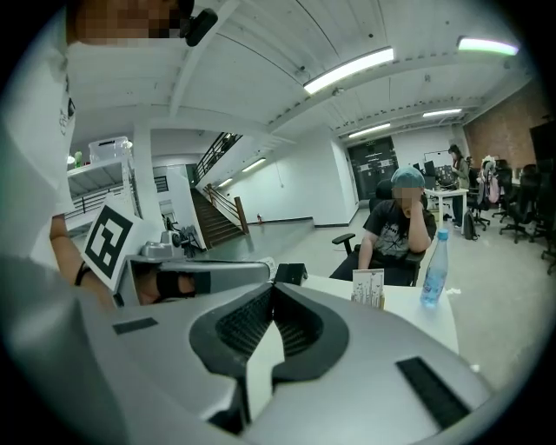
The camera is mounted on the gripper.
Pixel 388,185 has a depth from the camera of 92cm.
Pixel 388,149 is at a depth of 332cm.
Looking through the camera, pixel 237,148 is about 366cm away.
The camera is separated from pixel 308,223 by 396cm.
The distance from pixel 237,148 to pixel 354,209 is 439cm.
